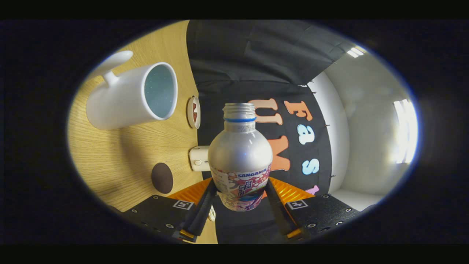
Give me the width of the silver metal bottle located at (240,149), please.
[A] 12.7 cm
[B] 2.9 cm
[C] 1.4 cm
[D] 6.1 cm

[D] 6.1 cm

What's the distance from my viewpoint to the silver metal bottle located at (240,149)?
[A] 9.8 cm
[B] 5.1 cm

[A] 9.8 cm

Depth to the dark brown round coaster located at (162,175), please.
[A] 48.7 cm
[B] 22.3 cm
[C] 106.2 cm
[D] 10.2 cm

[B] 22.3 cm

